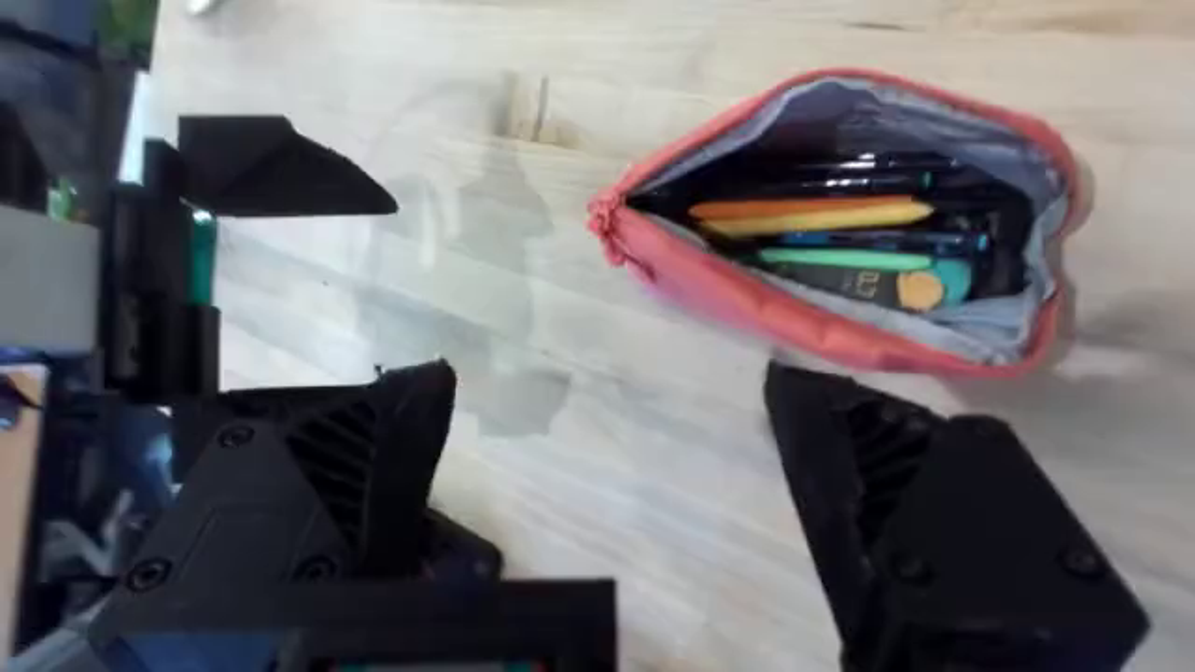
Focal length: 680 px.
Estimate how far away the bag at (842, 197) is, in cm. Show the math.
True span ~ 11.5 cm
Edge pixels: (799, 346), (880, 72)
Span in pixels = sqrt((880 - 799)**2 + (346 - 72)**2) = 286 px
Distance from the camera = focal length * true span / span in pixels = 680 * 11.5 / 286 = 27.3 cm
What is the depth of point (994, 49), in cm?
32.7
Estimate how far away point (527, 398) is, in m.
0.482
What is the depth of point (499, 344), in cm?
49.6
